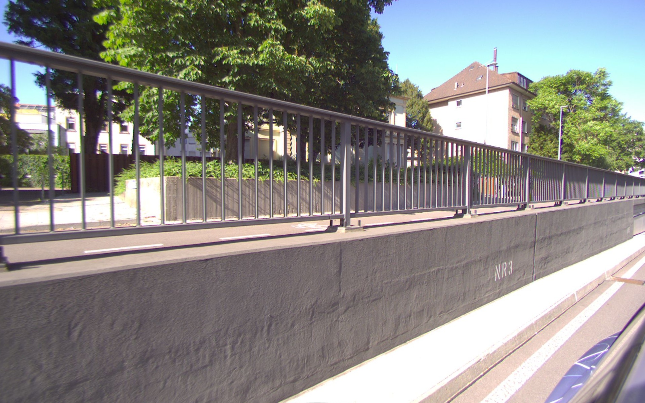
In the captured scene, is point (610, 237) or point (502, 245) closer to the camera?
point (502, 245)

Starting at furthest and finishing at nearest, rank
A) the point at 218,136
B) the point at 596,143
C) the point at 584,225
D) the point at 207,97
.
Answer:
the point at 596,143, the point at 218,136, the point at 584,225, the point at 207,97

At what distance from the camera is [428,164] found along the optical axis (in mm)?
3888

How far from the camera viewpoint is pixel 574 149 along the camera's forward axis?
1645 inches

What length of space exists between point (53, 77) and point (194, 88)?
0.70 m

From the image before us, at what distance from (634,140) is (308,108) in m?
72.0

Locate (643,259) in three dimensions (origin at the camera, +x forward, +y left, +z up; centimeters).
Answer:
(866, -844, -155)

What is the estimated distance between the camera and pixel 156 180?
772cm

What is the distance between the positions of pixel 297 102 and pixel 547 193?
6.50 meters

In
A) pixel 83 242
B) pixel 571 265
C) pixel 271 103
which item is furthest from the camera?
pixel 571 265

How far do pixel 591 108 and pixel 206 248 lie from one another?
4841 cm

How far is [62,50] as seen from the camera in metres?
1.63

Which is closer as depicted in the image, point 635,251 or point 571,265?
point 571,265

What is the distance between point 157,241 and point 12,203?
8373 mm

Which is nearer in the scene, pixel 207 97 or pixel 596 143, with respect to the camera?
pixel 207 97

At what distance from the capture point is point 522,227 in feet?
16.3

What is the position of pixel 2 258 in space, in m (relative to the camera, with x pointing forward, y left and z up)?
(4.08, 3.87, -0.72)

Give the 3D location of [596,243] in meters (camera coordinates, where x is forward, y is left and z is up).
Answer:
(8.44, -7.04, -1.12)

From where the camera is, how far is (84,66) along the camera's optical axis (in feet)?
5.64

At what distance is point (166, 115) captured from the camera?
6.63 ft

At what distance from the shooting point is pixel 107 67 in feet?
5.87

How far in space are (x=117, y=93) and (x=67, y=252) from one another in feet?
12.5

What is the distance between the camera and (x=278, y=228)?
7148 millimetres
